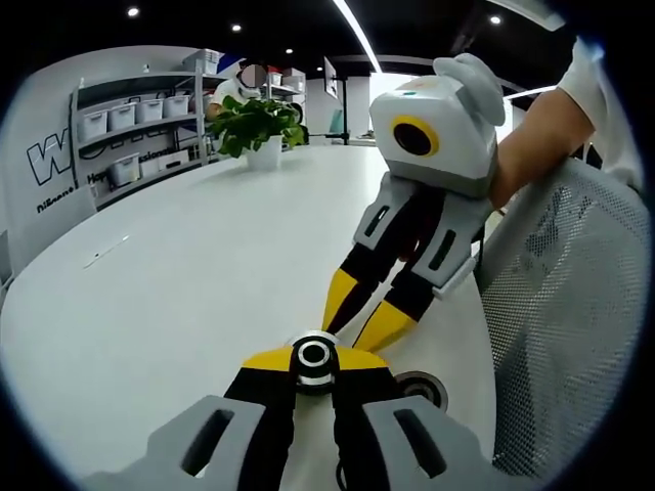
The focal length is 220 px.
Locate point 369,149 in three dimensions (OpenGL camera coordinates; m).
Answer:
(0.342, 0.741, -1.459)

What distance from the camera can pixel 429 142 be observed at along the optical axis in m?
0.092

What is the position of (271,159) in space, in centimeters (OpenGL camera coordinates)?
(-19.0, 33.3, -72.9)

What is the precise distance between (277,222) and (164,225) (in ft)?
0.800

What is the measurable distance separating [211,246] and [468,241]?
292mm

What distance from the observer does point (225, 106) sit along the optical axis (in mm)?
610

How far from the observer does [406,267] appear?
0.405 feet

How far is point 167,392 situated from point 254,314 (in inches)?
4.06

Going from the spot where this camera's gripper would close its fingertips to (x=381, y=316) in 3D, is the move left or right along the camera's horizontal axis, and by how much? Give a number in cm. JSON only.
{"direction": "right", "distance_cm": 3.0}

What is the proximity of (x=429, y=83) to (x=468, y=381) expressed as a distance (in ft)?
0.640

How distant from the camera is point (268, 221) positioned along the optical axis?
33.8 cm

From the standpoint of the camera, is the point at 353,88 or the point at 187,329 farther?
the point at 353,88

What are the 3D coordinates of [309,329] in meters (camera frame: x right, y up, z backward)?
(-0.011, -0.063, -0.163)

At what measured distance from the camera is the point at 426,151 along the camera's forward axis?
99 mm

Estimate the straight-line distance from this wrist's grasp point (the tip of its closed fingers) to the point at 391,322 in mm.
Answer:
39

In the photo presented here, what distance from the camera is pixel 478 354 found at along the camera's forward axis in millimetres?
127

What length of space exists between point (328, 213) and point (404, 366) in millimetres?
282

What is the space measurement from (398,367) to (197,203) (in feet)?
1.676

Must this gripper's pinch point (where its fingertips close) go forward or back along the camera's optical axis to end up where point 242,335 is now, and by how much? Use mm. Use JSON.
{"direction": "forward", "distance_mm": 39}

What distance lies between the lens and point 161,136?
5.980ft

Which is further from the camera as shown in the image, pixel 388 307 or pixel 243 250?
pixel 243 250

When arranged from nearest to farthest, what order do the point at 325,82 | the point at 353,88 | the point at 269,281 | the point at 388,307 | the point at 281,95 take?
the point at 388,307
the point at 269,281
the point at 325,82
the point at 281,95
the point at 353,88

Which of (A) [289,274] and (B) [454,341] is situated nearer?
(B) [454,341]

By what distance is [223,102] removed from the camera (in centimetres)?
58.8

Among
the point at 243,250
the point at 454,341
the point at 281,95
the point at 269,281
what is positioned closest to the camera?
the point at 454,341

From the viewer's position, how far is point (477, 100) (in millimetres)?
72

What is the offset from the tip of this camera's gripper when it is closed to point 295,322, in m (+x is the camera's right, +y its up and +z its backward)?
(-0.027, -0.001, -0.053)
